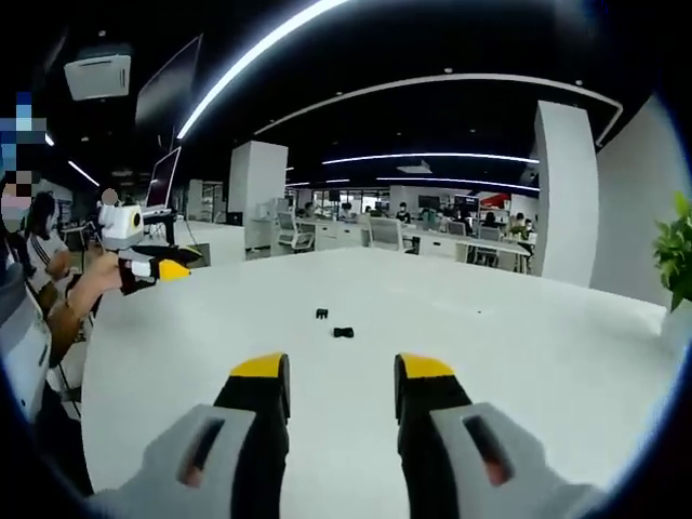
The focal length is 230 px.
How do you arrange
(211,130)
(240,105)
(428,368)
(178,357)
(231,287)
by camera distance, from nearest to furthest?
1. (428,368)
2. (178,357)
3. (231,287)
4. (240,105)
5. (211,130)

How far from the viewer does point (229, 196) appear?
4912 mm

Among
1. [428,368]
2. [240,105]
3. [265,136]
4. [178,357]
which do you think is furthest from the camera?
[265,136]

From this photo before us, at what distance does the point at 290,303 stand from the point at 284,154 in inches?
219.42

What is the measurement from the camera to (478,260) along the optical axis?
359.5 centimetres

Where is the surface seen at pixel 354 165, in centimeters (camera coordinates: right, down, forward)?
(20.9, -212.1, 501.3)

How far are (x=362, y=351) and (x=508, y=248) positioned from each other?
8.463ft

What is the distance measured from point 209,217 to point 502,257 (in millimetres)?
6833

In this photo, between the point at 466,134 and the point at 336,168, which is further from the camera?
the point at 336,168

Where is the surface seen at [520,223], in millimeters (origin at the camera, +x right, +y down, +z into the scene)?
(3903, -754, 3936)

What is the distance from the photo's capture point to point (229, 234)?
2055 mm

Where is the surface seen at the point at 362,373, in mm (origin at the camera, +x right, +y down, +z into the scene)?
(20, 133, 236)

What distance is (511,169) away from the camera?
381.7 cm

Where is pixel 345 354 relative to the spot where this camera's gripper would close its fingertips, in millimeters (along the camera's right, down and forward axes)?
(-11, 69, 147)

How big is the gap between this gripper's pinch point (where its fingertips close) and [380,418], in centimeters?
10.1

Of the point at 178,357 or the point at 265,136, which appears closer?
the point at 178,357

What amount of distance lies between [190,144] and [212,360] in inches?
243.48

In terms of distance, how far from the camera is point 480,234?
11.713 ft

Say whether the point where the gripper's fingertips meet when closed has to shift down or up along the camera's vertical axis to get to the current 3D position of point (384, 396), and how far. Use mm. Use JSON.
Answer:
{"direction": "down", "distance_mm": 86}

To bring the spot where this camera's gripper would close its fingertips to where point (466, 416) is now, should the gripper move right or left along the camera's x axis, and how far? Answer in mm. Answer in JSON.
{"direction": "right", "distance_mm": 27}

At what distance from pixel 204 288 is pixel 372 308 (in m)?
0.377

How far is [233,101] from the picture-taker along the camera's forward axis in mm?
2833

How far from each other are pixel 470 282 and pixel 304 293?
1.642 feet

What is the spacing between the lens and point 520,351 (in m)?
0.249

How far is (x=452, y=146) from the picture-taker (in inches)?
157.77

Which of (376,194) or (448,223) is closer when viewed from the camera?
(448,223)

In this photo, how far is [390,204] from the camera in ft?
16.086
